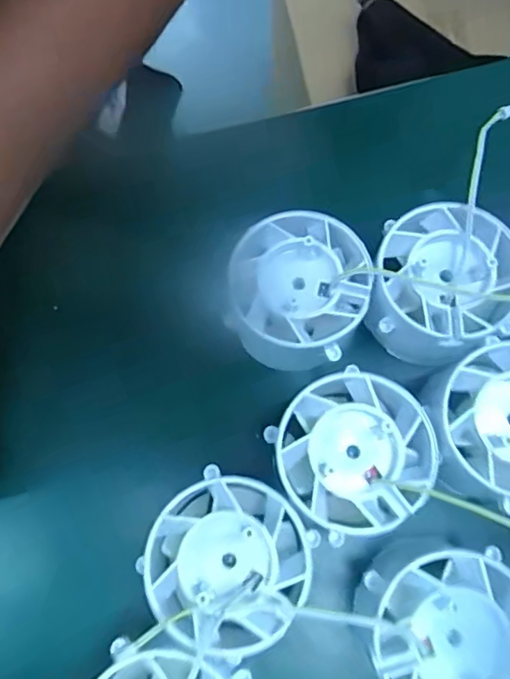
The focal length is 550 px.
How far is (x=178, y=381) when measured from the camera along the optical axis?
0.223 meters

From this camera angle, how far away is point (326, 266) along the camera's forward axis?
0.190 metres

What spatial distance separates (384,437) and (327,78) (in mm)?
589

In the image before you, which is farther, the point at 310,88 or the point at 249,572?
the point at 310,88

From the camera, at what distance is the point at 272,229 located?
0.194 metres

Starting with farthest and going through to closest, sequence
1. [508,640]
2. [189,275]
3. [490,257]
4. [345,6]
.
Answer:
1. [345,6]
2. [189,275]
3. [490,257]
4. [508,640]

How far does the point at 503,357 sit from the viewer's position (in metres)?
0.182

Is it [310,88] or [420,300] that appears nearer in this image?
[420,300]

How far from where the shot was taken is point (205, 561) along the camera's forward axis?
6.65 inches

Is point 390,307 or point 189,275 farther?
point 189,275

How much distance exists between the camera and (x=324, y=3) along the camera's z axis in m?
0.677

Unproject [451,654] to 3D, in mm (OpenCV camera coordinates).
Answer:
(57, 92, 161)

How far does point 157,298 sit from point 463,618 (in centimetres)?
15.0

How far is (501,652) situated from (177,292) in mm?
158

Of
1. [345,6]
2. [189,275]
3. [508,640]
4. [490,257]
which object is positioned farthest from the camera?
[345,6]

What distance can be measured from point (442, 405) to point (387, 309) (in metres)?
0.037

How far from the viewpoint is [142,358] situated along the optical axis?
0.223 metres

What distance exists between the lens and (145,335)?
0.221 metres

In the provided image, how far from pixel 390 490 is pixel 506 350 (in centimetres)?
6.0

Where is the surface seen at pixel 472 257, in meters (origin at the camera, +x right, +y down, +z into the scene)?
(0.074, -0.028, 0.188)

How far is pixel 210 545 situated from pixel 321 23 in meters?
0.680

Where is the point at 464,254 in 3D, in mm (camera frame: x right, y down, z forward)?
(72, -29, 189)

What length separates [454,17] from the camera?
0.772m
